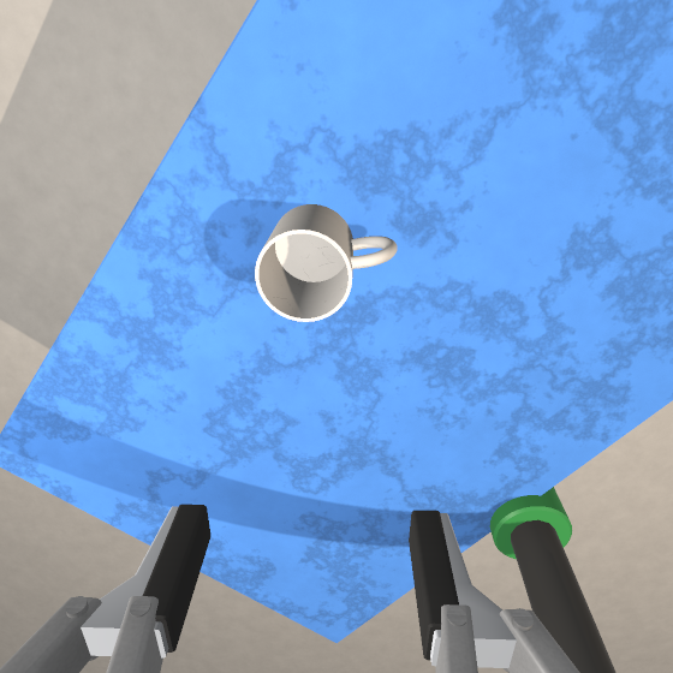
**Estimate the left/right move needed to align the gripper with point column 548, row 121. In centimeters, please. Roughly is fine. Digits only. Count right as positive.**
+17

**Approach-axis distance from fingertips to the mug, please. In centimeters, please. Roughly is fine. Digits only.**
33

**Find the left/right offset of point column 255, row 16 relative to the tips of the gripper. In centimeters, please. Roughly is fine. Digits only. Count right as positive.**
-6

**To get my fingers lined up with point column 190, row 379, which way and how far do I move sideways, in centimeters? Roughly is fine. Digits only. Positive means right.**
-15

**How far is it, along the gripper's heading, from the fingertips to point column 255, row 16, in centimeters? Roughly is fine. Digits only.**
33

